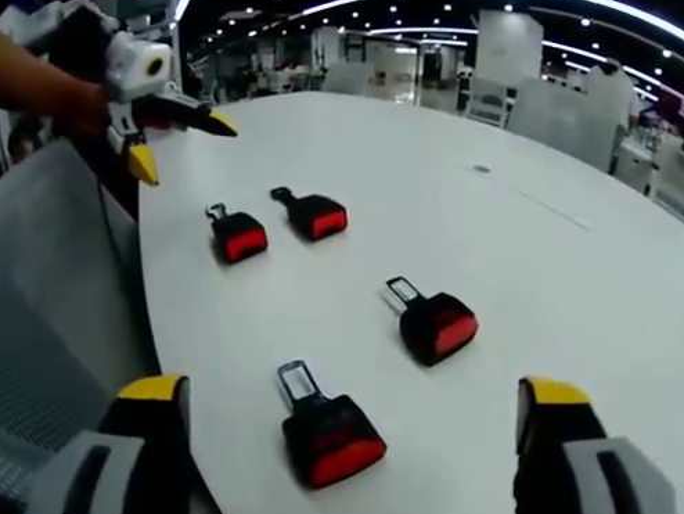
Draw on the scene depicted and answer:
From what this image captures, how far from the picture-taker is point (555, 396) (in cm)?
7.4

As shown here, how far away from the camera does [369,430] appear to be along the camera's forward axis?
14.7 cm

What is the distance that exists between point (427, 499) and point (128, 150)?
38.6 centimetres

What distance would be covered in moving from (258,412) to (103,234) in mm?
298

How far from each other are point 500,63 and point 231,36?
5.26 metres

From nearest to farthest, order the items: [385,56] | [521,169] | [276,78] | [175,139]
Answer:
1. [521,169]
2. [175,139]
3. [276,78]
4. [385,56]

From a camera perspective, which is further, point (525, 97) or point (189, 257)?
point (525, 97)

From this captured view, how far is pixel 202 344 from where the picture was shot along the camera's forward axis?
0.22 meters

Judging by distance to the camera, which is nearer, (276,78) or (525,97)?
(525,97)

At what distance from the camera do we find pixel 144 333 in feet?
0.81

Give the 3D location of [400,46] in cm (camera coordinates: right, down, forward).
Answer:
(123.1, -439.4, 487.6)

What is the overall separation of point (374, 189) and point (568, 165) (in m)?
0.72

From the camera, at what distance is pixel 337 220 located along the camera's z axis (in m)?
0.33

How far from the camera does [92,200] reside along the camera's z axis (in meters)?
0.29

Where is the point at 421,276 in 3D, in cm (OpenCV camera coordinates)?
(8.0, 2.0, 28.7)

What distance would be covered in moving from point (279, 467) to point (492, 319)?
21.2 cm

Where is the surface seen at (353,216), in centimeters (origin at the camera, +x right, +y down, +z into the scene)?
(1.5, -5.2, 37.8)

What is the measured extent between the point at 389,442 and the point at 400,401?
0.03 m

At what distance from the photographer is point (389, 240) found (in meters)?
0.34

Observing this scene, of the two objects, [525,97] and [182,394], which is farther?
[525,97]

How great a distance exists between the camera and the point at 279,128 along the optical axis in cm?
81.7

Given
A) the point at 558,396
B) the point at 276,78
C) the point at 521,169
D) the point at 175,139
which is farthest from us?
the point at 276,78

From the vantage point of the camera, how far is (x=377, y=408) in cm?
17.9
